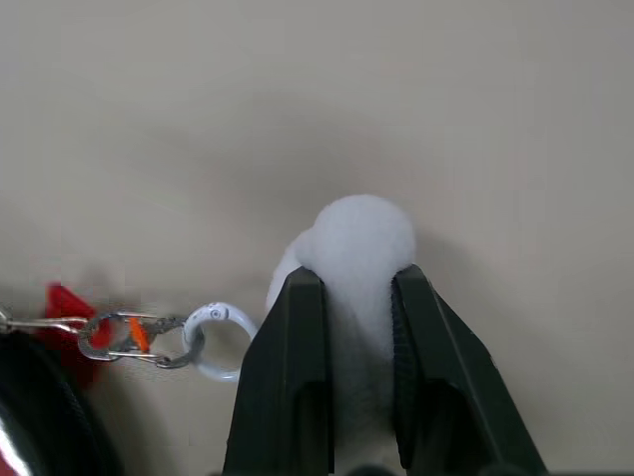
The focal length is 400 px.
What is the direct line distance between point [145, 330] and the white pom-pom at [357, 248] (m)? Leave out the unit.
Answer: 0.085
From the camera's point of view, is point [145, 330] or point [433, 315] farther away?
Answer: point [145, 330]
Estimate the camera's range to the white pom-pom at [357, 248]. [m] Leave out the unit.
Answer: 0.079
